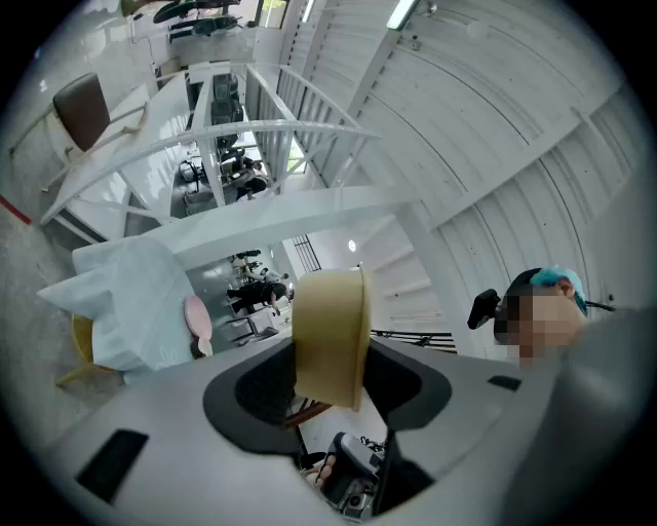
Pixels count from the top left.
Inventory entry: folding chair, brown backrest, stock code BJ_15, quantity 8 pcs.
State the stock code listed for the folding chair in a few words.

BJ_15

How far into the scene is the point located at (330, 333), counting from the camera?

~0.095 metres.

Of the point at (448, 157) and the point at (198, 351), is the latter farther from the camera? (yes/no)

No.

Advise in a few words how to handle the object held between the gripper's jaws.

Grip it gently and evenly.

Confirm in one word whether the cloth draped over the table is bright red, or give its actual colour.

Blue

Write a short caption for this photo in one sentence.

A gripper holds up a pale yellow block-like object in a bright room with white railings.

